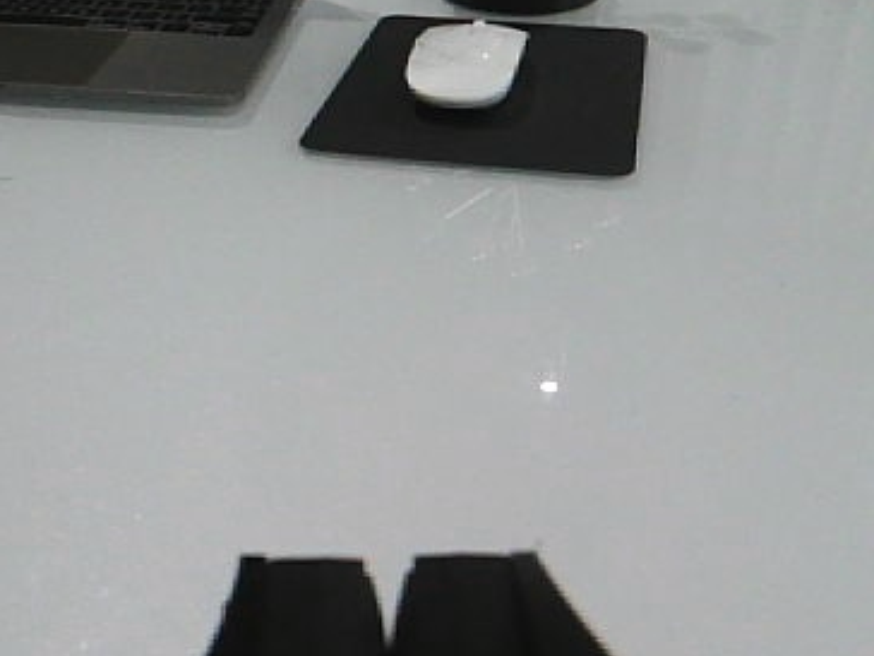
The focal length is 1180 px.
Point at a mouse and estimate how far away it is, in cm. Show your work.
Location: (464, 63)
Endpoints: (406, 63), (517, 63)
Span in pixels = 517 − 406 = 111 px
True span ≈ 5.8 cm
Distance from the camera = focal length × true span / span in pixels = 1180 × 5.8 / 111 = 61.7 cm
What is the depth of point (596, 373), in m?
0.420
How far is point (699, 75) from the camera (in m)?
0.662
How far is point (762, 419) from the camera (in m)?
0.398
